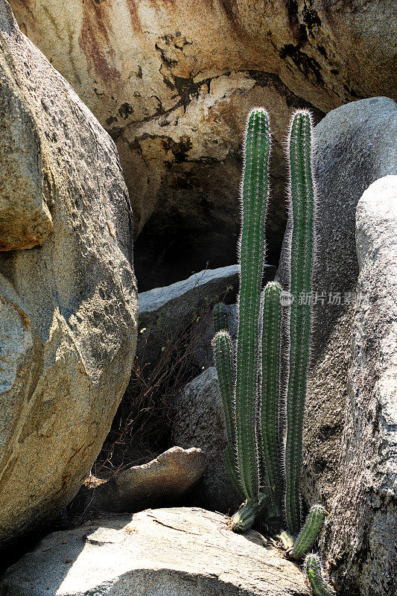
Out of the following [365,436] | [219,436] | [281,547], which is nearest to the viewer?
[365,436]

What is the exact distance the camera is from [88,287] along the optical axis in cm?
223

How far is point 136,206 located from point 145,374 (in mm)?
1751

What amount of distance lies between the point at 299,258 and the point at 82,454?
4.27 feet

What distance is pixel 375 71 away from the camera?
10.8ft

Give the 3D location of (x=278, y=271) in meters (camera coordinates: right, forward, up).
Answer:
(0.56, 3.82, 0.18)

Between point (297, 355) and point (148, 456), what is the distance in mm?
1275

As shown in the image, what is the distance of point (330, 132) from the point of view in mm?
3354

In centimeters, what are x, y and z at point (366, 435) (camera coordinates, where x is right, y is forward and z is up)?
(61, 200, -50)

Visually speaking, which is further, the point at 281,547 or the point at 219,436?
the point at 219,436

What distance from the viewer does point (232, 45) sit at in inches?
153

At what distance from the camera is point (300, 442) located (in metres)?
2.49

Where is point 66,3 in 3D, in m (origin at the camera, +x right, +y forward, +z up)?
(-0.99, 4.14, 2.22)

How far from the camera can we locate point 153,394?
11.5 ft

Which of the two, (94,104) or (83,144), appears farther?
(94,104)

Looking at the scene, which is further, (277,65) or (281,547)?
(277,65)

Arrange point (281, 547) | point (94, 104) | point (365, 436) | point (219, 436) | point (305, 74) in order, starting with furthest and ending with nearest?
point (94, 104) > point (305, 74) > point (219, 436) > point (281, 547) > point (365, 436)

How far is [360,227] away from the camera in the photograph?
2430mm

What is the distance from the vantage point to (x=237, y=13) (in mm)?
3654

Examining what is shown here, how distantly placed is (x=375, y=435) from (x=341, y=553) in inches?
20.4

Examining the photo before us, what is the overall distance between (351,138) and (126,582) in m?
2.53

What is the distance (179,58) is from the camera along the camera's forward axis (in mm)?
4090

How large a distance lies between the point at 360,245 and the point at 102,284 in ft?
3.74
